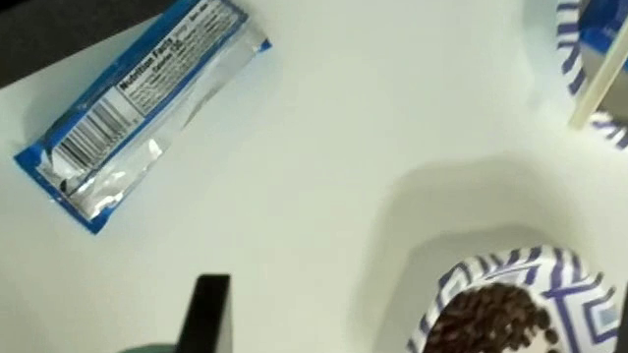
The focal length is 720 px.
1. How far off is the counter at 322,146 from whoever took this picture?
~381 millimetres
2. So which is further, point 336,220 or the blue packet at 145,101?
point 336,220
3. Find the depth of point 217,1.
~346 millimetres
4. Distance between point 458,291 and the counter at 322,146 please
~104 millimetres
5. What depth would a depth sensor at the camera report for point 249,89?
~367 millimetres
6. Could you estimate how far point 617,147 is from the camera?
~406 millimetres
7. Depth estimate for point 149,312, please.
~356 millimetres
